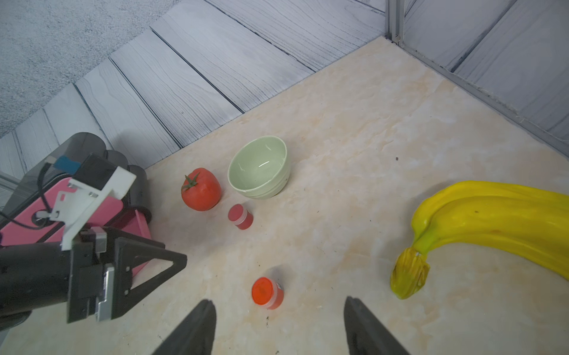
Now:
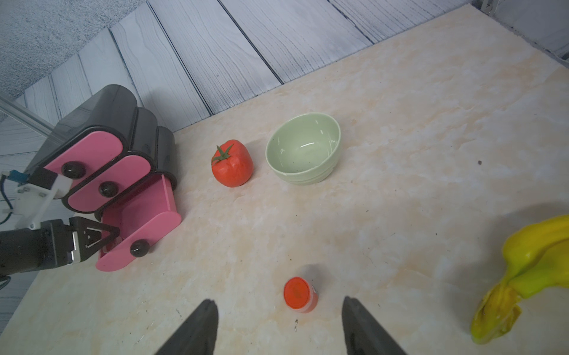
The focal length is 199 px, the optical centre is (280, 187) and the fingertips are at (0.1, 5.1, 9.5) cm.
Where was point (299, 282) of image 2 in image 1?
[264, 281]
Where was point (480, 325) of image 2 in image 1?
[394, 282]
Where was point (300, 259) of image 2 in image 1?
[267, 263]
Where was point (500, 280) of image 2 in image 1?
[410, 245]
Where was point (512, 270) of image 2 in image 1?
[416, 236]
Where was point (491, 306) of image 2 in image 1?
[399, 265]
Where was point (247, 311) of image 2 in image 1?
[224, 320]
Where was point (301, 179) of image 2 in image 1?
[259, 193]
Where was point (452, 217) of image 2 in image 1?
[380, 205]
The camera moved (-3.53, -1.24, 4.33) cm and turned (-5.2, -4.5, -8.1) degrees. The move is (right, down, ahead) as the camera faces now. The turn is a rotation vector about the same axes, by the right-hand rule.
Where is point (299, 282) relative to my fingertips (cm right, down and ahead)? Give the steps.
Match in image 1: (264, 281)
Lens distortion: small
Without the rotation = (264, 281) rotated by (5.2, 4.5, 8.1) degrees = (269, 257)
Shift in x = 269 - 299 = -30 px
Pixels from centre = 269 - 280 = -11 px
Depth = (focal length * move right - pixels from centre * move ahead) / shift = (199 * (-3.53) - (-11) * 4.33) / (-30) = (-702.47 - (-47.63)) / (-30) = -654.84 / (-30) = 21.8 cm
Right of the camera: about 2.1 cm
Down from the camera: about 9.6 cm
Offset = (right, down, depth) - fingertips = (2.1, 9.6, 21.8) - (0.1, 5.1, 9.5) = (2.0, 4.5, 12.3) cm
Between the fingers? no
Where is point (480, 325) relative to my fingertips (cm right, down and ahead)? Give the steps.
Match in image 1: (394, 282)
Lens distortion: small
Without the rotation = (394, 282) rotated by (5.2, 4.5, 8.1) degrees = (397, 280)
Shift in x = 397 - 480 = -83 px
Pixels from centre = 397 - 280 = 117 px
Depth = (focal length * move right - pixels from centre * move ahead) / shift = (199 * (-3.53) - 117 * 4.33) / (-83) = (-702.47 - 506.61) / (-83) = -1209.08 / (-83) = 14.6 cm
Right of the camera: about 14.8 cm
Down from the camera: about 9.4 cm
Offset = (right, down, depth) - fingertips = (14.8, 9.4, 14.6) - (0.1, 5.1, 9.5) = (14.7, 4.3, 5.1) cm
Between the fingers? no
